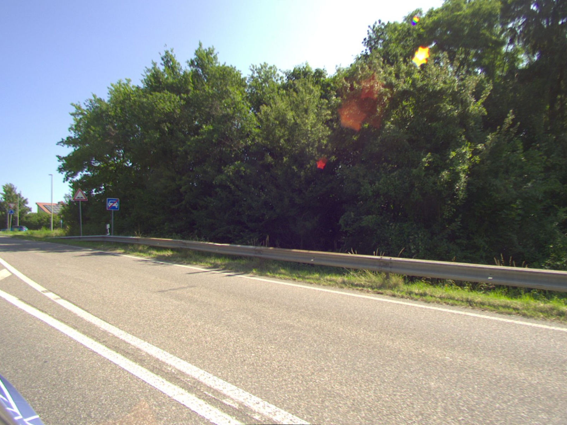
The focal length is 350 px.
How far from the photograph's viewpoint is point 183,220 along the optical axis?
20720 mm

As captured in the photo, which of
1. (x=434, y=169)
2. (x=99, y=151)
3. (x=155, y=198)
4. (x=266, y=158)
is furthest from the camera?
(x=99, y=151)

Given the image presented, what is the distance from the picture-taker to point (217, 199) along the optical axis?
18276mm

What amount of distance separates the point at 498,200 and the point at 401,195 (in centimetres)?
318

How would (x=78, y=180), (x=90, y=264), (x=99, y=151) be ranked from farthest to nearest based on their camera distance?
(x=78, y=180) > (x=99, y=151) > (x=90, y=264)

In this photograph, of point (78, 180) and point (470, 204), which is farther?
point (78, 180)

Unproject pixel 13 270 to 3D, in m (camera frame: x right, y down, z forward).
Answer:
(-7.65, 1.61, 10.02)

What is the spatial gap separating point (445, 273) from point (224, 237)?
13678mm

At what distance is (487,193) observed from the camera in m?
13.0

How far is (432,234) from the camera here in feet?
38.8

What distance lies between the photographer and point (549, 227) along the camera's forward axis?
37.9 ft

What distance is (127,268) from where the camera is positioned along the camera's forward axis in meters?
10.7

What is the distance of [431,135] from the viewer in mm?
13003

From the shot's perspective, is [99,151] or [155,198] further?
[99,151]

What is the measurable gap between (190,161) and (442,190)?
46.6 ft

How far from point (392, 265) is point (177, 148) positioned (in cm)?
1620

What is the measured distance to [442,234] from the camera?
443 inches

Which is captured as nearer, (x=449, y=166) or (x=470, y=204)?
(x=449, y=166)

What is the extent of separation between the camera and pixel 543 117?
14254 mm

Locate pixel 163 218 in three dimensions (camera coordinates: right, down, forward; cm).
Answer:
(-718, 34, 2119)

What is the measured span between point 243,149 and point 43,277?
12.4 m

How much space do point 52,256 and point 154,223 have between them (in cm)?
903

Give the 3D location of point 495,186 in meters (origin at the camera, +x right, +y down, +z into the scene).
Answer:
(7.23, -0.87, 12.05)
